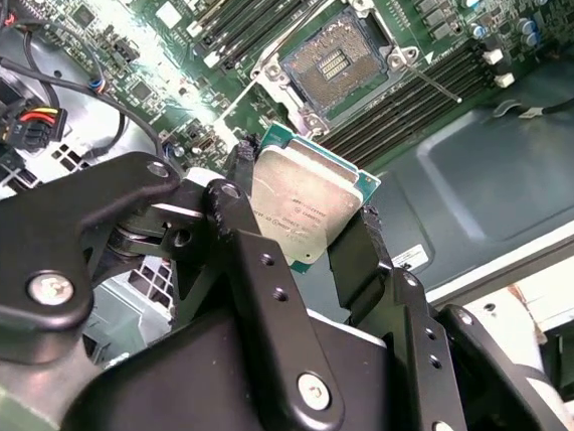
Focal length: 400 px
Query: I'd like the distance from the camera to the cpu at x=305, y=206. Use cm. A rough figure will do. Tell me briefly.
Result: Around 15 cm.
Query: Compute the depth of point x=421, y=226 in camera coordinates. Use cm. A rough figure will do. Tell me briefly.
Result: It's about 25 cm away.
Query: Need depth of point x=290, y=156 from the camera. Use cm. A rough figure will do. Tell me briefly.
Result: Around 14 cm.
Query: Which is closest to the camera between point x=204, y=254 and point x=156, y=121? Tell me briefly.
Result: Looks like point x=204, y=254.
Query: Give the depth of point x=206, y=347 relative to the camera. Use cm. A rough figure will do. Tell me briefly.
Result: Around 7 cm.
